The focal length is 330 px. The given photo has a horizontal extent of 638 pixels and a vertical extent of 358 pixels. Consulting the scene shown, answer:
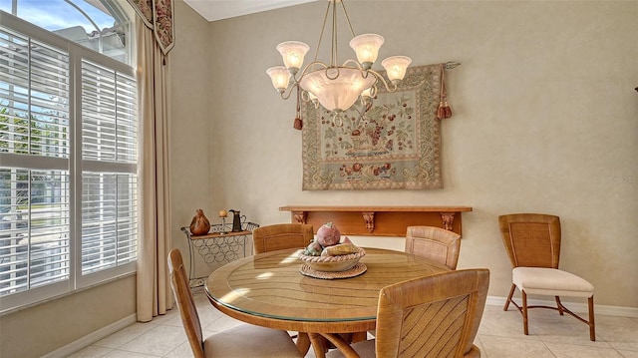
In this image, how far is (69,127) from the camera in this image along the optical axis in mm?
2422

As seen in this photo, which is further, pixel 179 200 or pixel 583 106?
pixel 179 200

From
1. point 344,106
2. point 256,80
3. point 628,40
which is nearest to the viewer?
point 344,106

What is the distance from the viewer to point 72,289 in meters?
2.41

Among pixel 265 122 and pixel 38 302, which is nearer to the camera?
pixel 38 302

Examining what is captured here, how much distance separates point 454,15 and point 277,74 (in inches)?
88.9

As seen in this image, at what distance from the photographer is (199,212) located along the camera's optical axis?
11.3 feet

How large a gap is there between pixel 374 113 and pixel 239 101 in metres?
1.72

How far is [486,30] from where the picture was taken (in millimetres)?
3254

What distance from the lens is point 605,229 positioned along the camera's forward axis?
2.96m

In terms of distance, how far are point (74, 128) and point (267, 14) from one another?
2545mm

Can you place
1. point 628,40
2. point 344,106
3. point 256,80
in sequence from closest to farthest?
point 344,106 → point 628,40 → point 256,80

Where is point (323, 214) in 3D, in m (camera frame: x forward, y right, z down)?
(3.67, 0.05, 0.40)

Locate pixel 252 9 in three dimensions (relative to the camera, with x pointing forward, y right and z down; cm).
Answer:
(401, -81, -208)

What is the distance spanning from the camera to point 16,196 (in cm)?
206

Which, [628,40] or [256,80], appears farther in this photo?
[256,80]

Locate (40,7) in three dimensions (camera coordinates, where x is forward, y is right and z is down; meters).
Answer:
(2.28, -1.95, -1.20)

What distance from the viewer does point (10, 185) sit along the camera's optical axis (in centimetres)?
204

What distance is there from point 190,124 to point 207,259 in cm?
164

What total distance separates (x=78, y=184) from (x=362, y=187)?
2.52m

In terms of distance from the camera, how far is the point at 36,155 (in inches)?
86.2

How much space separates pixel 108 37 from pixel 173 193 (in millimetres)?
1578

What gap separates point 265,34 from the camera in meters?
4.00
